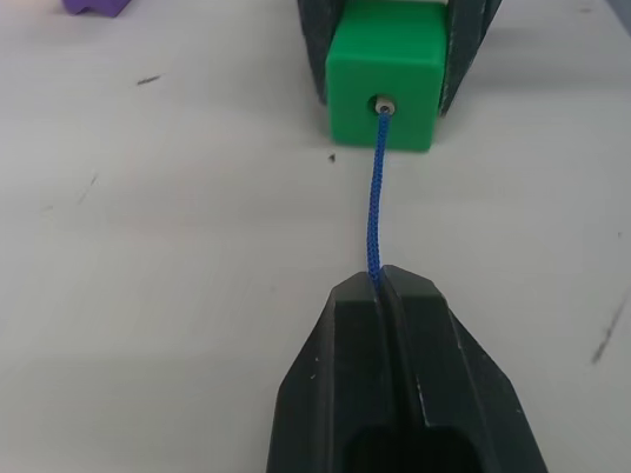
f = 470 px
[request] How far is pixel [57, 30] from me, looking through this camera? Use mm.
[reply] 189 mm
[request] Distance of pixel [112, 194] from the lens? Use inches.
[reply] 5.1 in
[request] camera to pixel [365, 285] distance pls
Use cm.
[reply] 8.6 cm
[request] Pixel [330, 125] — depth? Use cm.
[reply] 12.7 cm
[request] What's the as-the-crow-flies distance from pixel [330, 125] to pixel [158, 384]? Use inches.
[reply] 3.0 in
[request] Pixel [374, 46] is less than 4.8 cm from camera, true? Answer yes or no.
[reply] no
